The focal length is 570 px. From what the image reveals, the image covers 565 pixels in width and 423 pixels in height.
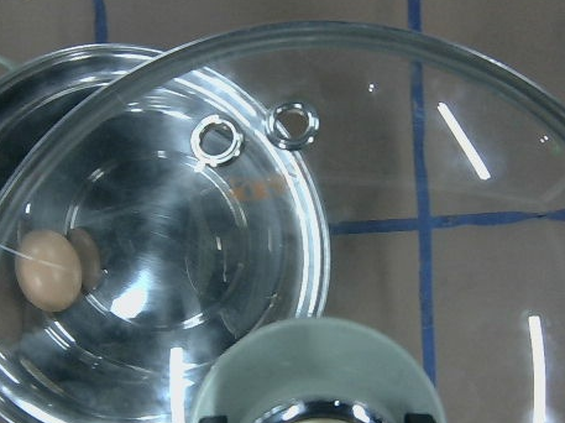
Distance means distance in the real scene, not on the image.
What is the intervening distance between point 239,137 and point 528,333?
295 millimetres

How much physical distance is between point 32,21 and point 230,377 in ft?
1.289

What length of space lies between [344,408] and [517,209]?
362 millimetres

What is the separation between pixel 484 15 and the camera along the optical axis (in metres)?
0.445

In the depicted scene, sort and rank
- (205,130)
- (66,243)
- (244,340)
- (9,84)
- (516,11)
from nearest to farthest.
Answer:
1. (244,340)
2. (205,130)
3. (9,84)
4. (66,243)
5. (516,11)

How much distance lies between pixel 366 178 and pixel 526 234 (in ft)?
0.438

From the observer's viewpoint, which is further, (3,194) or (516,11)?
(516,11)

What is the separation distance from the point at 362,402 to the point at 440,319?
33.9 centimetres

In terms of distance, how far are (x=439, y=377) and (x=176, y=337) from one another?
0.700 ft

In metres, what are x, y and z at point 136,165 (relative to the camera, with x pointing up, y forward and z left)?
(0.033, 0.406, 0.103)

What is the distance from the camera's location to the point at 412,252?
45.3 cm

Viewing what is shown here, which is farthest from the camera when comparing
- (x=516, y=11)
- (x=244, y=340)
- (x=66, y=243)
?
(x=516, y=11)

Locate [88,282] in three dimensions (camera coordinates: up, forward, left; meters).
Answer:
(-0.051, 0.407, 0.139)

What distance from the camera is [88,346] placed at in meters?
0.404

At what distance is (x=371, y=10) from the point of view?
0.445m

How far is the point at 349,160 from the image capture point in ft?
1.430

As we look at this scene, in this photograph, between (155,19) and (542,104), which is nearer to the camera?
(542,104)

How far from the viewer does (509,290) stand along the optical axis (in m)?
0.454

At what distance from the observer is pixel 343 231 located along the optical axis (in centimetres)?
45.3

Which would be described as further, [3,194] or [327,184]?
[327,184]

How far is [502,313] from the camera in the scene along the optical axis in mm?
455

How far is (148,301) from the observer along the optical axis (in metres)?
0.418

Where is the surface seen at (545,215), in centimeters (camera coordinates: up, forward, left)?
(-0.4, 45.1, -20.7)
